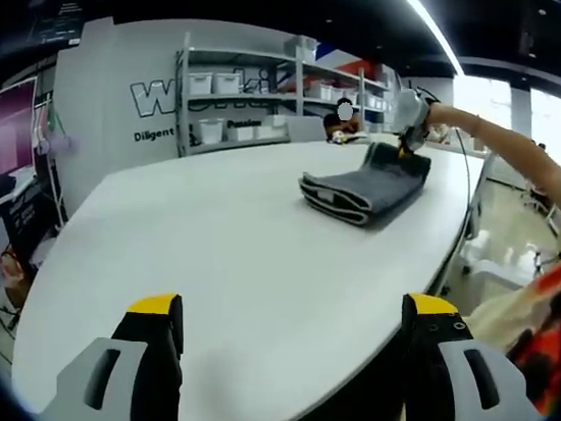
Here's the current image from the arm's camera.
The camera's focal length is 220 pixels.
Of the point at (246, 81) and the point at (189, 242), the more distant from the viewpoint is the point at (246, 81).
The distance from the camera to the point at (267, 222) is 12.5 inches.
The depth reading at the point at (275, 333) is 5.6 inches.
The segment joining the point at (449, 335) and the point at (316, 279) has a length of 5.6 inches.
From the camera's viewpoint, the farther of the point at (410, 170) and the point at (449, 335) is the point at (410, 170).
